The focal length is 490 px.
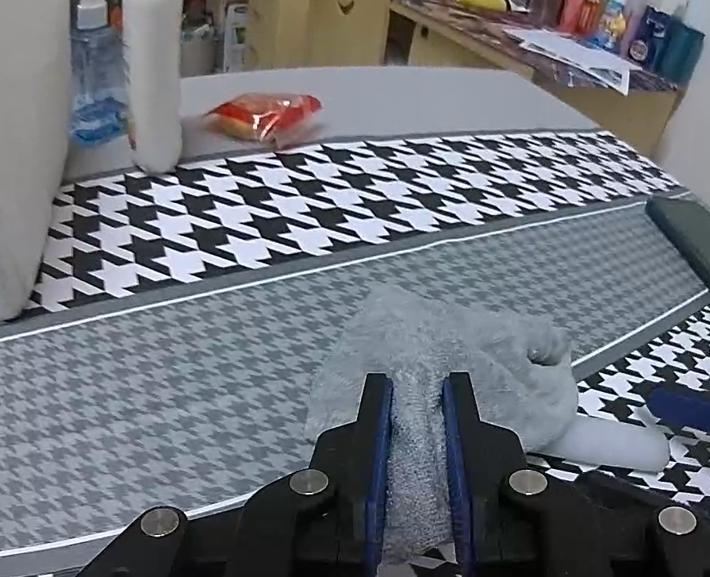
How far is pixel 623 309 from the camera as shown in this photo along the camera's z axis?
26.1 cm

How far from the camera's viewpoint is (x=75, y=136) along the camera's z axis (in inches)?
12.30

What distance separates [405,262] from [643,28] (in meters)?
1.053

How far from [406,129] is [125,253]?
25.1 centimetres

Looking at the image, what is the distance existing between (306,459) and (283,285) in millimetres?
95

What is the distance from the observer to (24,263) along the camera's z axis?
0.658ft

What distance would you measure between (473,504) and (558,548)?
1.8cm

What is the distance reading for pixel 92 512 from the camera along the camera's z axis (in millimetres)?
145

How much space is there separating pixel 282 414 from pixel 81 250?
14.9cm

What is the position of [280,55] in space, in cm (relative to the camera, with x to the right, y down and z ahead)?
(-29.6, -85.1, 165.4)

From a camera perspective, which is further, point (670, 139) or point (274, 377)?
point (670, 139)

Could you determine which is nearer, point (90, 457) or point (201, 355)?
point (90, 457)

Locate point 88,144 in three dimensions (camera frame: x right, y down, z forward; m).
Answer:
(-0.202, -0.102, 0.314)

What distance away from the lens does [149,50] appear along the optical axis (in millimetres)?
242

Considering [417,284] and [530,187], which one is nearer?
[417,284]

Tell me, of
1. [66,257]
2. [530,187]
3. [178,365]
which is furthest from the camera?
[530,187]

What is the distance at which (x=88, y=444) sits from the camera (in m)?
0.164

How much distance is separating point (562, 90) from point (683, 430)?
23.86 inches

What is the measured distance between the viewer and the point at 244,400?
7.53 inches

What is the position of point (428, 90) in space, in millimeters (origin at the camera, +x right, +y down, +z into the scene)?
(73, -205, 472)

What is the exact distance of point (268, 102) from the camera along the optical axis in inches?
13.33

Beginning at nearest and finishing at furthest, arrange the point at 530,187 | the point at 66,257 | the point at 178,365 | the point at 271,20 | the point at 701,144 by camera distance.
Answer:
the point at 178,365 → the point at 66,257 → the point at 530,187 → the point at 701,144 → the point at 271,20

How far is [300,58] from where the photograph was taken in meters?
1.693
